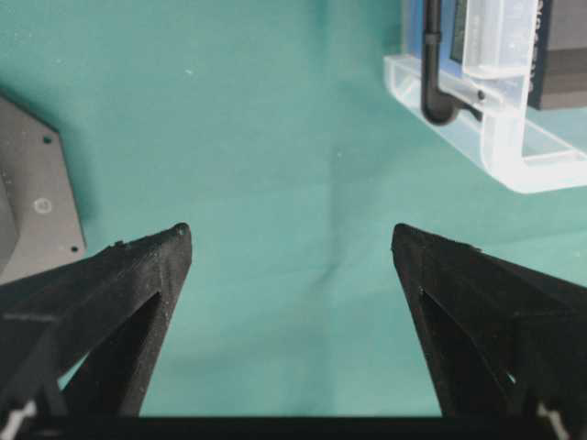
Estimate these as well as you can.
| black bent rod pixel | (433,82) |
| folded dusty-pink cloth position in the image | Not found |
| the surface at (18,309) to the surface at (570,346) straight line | 9 centimeters |
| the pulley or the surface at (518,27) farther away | Not in the image |
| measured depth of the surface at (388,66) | 41 centimeters |
